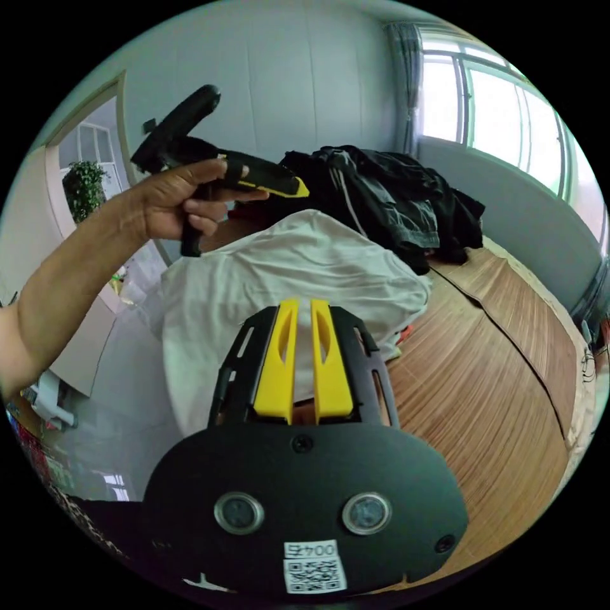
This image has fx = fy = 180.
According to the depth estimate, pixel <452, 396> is 0.27 m from the camera.
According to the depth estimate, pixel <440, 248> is 0.54 m from the camera.
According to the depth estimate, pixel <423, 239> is 0.47 m from the camera.
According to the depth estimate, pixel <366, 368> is 0.07 m from the camera.
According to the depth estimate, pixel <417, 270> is 0.47 m from the camera.
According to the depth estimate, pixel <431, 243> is 0.47 m from the camera.
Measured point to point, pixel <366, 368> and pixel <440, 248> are 0.73 m apart.
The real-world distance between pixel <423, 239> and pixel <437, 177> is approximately 0.36 m.
